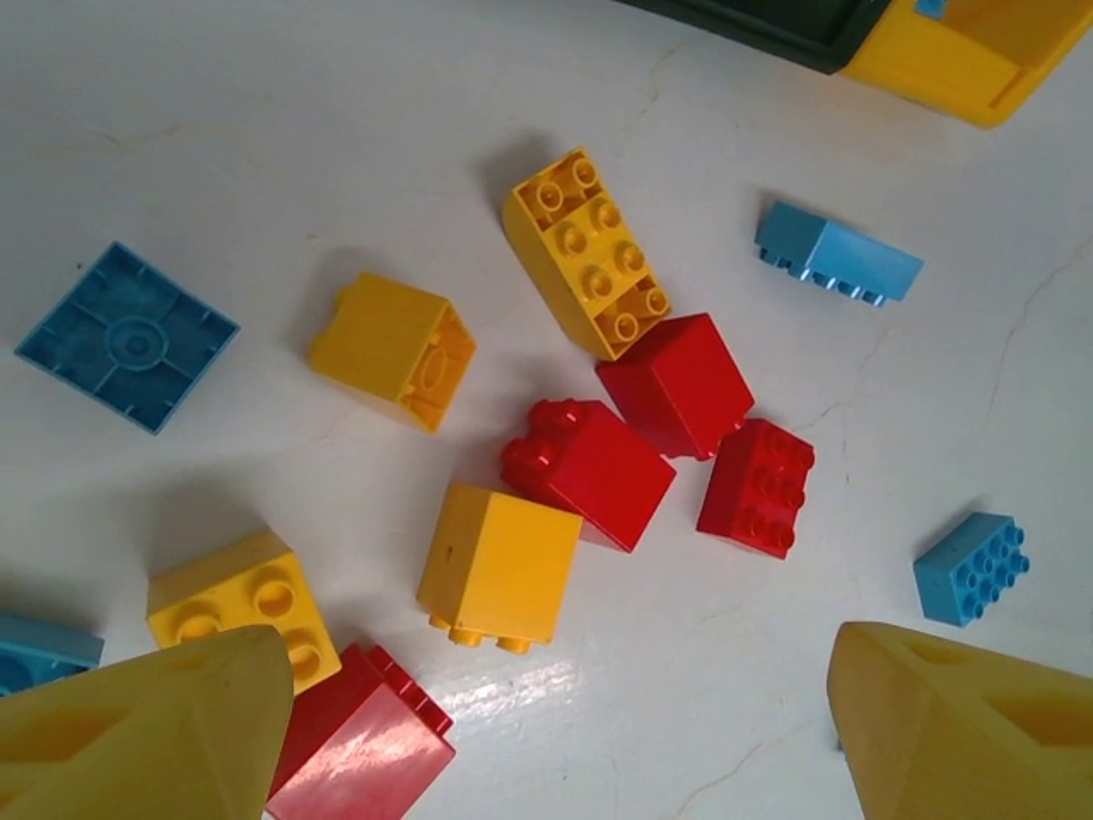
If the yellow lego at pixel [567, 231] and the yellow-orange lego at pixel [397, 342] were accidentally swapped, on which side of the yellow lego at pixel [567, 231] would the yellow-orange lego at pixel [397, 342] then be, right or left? Right
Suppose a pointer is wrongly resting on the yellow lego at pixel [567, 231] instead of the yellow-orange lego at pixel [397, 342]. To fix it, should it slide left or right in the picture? Left
